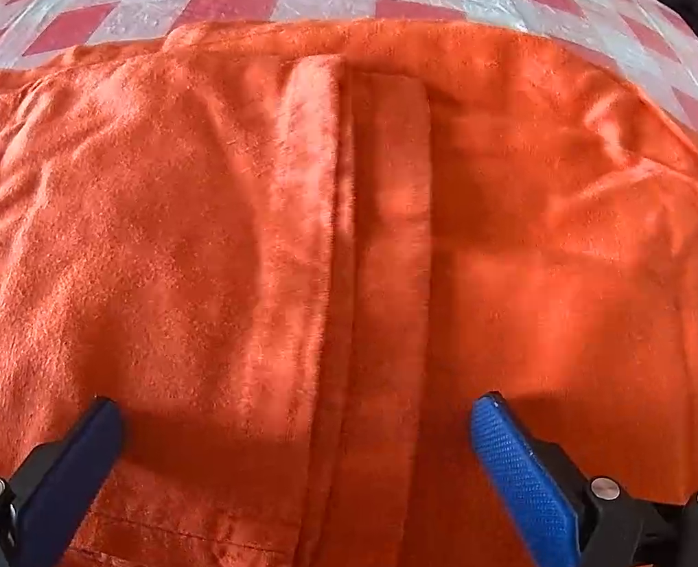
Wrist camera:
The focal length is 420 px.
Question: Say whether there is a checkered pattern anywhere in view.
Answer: Yes, a checkered pattern is visible along the top of the photo.

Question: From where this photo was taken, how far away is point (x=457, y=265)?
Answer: approximately 13.0 centimeters

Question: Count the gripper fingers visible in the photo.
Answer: Two gripper fingers.

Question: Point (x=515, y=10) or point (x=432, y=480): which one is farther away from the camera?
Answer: point (x=515, y=10)

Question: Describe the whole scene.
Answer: A piece of orange fabric, partly folded over itself, fills most of the view. It lies on a red and white checkered covering. Two blue-padded gripper fingers reach in from the bottom corners.

